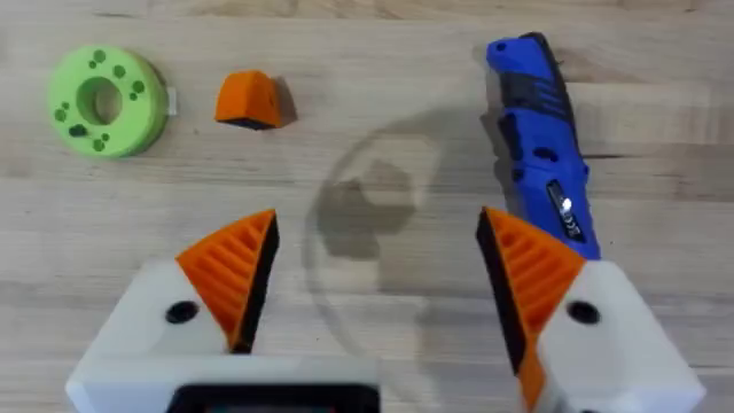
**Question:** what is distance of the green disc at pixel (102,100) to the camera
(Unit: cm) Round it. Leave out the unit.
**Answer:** 35

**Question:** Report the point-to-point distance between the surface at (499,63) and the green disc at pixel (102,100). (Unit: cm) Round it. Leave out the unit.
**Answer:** 32

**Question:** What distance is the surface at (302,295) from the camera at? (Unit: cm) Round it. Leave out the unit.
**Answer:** 36

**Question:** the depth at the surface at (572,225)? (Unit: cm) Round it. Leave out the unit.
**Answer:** 30

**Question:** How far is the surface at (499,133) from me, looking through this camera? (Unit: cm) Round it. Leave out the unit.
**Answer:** 34

